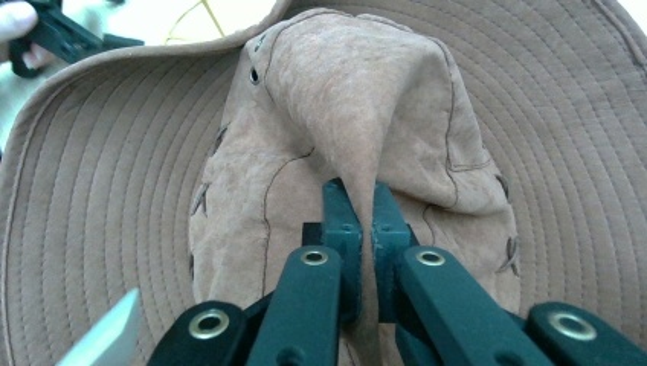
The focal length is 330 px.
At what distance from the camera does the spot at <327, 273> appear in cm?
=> 6.6
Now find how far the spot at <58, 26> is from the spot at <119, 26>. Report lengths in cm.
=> 9.6
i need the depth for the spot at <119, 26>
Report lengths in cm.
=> 40.1
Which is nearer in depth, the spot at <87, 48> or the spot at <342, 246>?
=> spot at <342, 246>
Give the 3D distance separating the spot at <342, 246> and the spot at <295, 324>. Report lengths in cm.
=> 3.0
